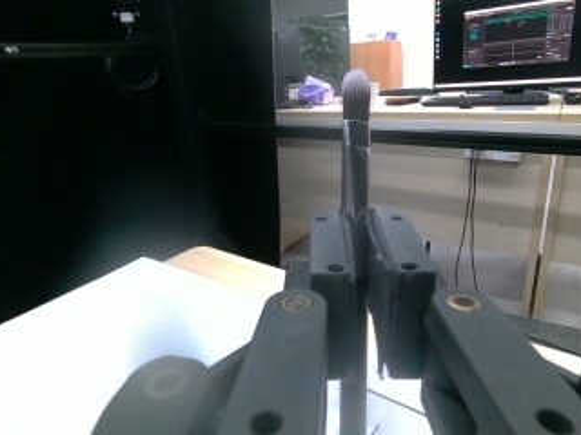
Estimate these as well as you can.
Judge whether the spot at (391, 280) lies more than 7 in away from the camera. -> no
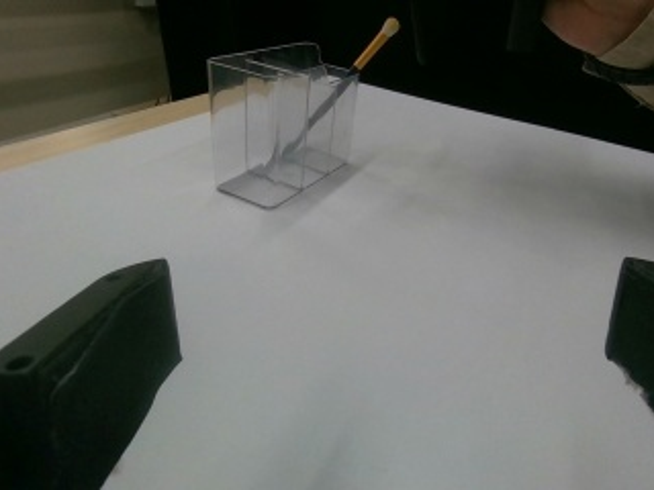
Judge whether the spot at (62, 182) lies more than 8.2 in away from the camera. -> yes
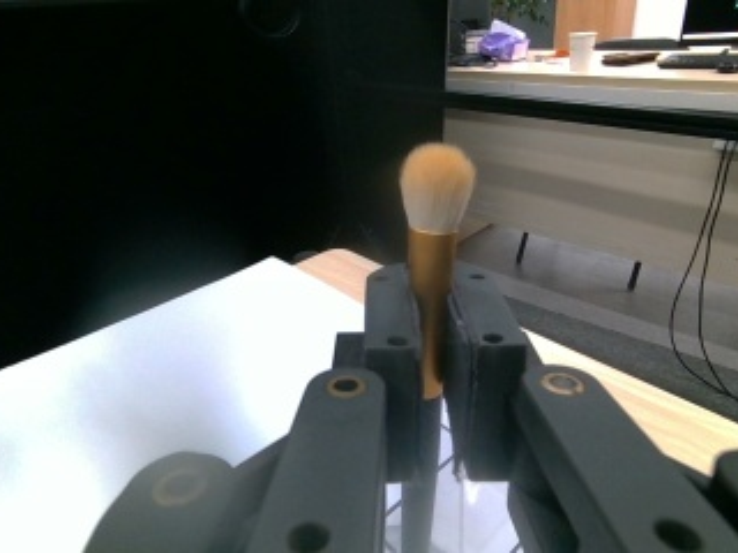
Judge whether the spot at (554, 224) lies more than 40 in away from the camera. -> yes
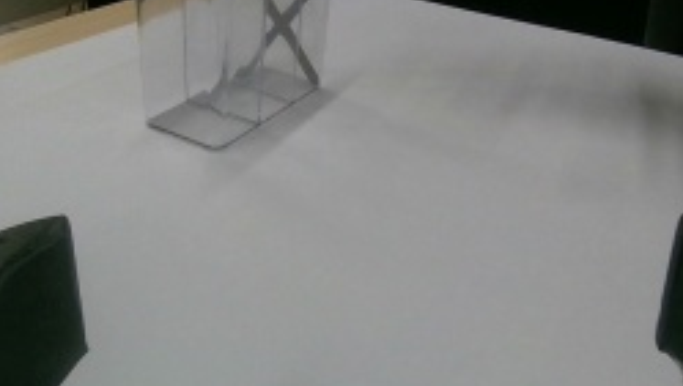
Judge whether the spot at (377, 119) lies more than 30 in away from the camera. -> no
